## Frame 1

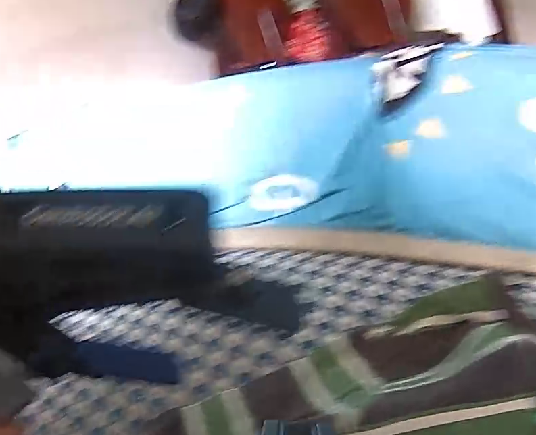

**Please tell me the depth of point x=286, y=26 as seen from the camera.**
175.5 centimetres

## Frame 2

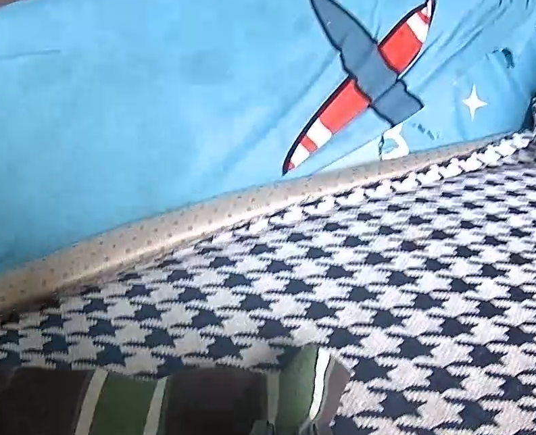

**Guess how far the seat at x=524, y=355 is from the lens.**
20.4 centimetres

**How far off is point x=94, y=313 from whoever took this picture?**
25.2 centimetres

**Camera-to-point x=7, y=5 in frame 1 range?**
125.1 centimetres

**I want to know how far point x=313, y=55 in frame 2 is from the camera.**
36.3 centimetres

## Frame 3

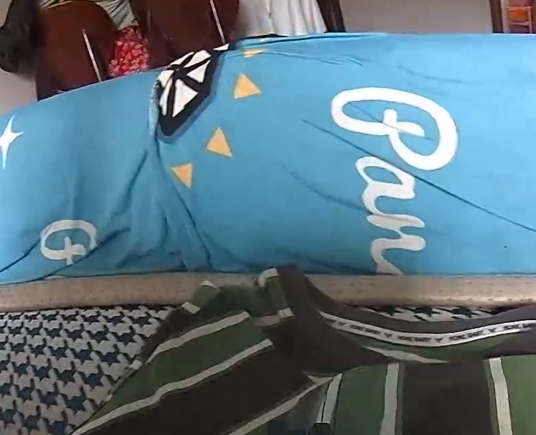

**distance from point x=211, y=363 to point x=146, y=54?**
156.0 centimetres

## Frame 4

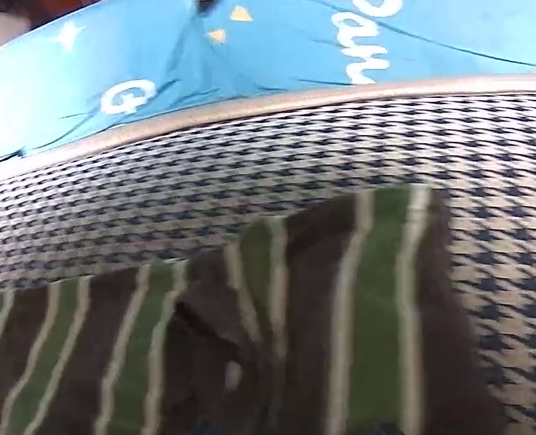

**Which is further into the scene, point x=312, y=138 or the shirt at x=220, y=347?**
point x=312, y=138

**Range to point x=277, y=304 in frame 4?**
25.2 centimetres

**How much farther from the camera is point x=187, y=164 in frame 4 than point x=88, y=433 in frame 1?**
15.3 centimetres

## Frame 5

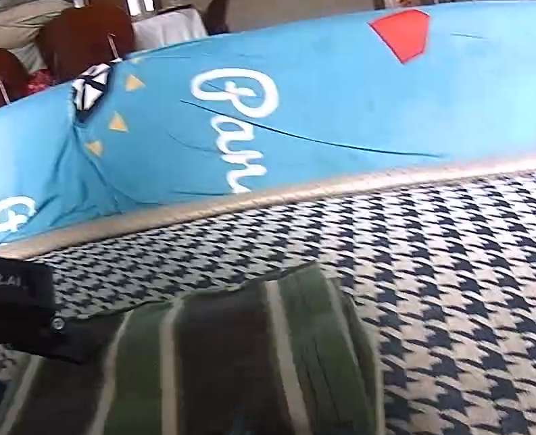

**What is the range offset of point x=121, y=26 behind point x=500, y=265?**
130.0 centimetres

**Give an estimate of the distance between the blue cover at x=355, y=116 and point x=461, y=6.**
16.6 centimetres

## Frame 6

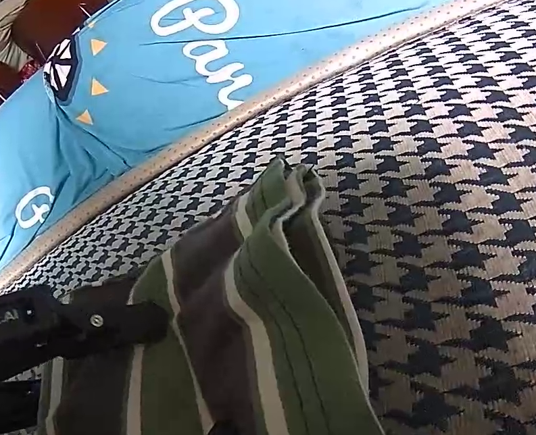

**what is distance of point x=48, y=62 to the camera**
51.0 centimetres

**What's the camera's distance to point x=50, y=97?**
50.8 centimetres

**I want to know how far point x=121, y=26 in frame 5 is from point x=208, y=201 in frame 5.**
135.3 centimetres

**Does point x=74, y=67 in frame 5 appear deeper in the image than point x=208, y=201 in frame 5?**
yep

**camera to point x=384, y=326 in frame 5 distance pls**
25.7 centimetres

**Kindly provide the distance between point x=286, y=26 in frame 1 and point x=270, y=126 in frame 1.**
136.9 centimetres

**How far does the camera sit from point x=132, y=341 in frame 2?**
23.0 centimetres

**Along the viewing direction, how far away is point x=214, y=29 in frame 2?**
33.1 centimetres

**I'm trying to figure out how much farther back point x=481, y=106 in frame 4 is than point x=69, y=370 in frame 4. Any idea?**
14.5 centimetres

